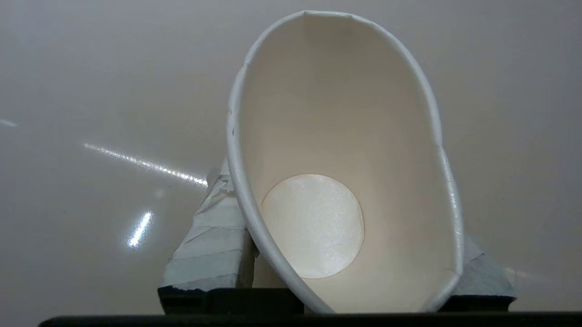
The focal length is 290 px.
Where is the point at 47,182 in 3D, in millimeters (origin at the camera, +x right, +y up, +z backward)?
(-148, -11, -177)

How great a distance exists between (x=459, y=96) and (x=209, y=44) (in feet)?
0.587

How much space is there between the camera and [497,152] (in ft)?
0.605

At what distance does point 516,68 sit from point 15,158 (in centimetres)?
33.5

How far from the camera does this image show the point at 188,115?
0.627 ft

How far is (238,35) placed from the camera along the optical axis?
0.719 feet

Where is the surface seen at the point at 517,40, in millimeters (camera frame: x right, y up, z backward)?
(165, 91, -215)

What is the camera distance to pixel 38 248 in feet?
0.549

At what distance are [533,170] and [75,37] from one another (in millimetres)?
335

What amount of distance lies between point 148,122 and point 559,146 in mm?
259

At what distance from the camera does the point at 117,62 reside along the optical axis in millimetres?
211

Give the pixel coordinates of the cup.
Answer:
(336, 181)

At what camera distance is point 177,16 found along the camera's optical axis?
22.8 cm

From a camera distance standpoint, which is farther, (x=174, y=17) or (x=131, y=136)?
(x=174, y=17)

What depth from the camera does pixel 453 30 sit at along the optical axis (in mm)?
221

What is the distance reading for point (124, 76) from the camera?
0.674ft

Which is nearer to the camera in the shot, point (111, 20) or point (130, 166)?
point (130, 166)
